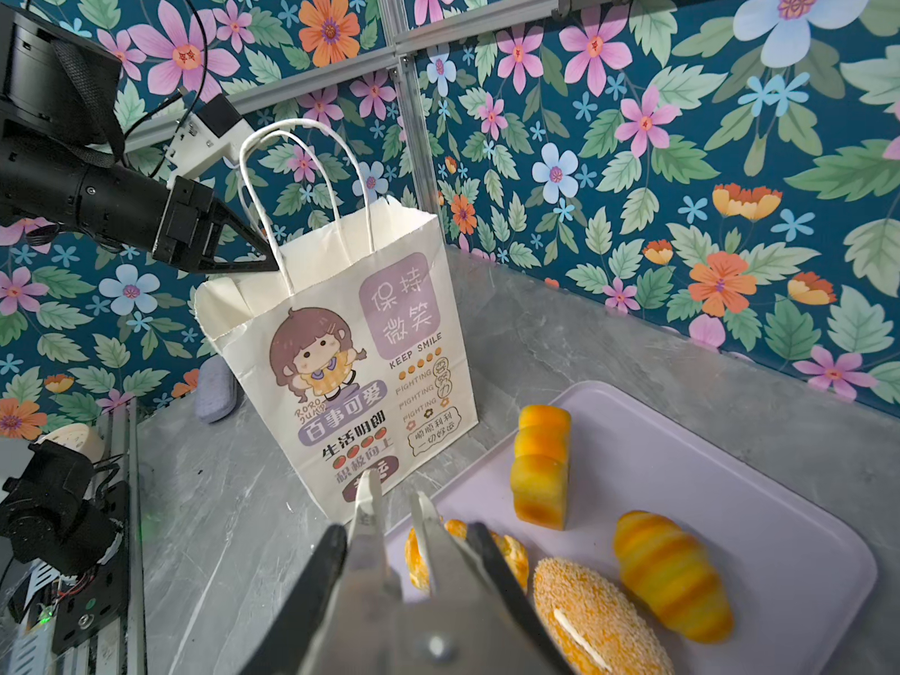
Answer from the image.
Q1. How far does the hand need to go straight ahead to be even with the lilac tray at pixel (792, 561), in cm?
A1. 13.9 centimetres.

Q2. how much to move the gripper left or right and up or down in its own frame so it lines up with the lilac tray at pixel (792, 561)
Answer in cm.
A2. 32.6 centimetres right, then 21.3 centimetres down.

